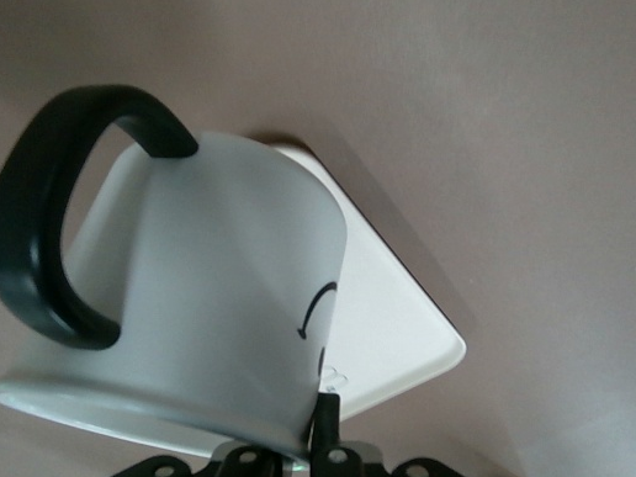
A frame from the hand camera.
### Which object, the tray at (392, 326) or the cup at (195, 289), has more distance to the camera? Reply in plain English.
Between the cup at (195, 289) and the tray at (392, 326), the one that lies farther from the camera is the tray.

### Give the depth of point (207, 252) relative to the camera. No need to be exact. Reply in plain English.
The distance between the lens and point (207, 252) is 13 cm.

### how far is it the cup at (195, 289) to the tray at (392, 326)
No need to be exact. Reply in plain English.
The straight-line distance between the cup at (195, 289) and the tray at (392, 326) is 33 cm.

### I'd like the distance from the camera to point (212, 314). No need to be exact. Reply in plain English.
Relative to the camera, point (212, 314) sits at a depth of 13 cm.

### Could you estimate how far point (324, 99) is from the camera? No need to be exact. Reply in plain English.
The z-distance from the camera to point (324, 99) is 29 cm.

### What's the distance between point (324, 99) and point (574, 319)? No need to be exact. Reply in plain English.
Measured in 3D, the distance from point (324, 99) to point (574, 319) is 35 cm.

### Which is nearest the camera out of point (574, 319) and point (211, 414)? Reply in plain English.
Of point (574, 319) and point (211, 414), the shallower in depth is point (211, 414).

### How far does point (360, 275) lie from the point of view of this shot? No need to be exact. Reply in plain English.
Point (360, 275) has a depth from the camera of 39 cm.

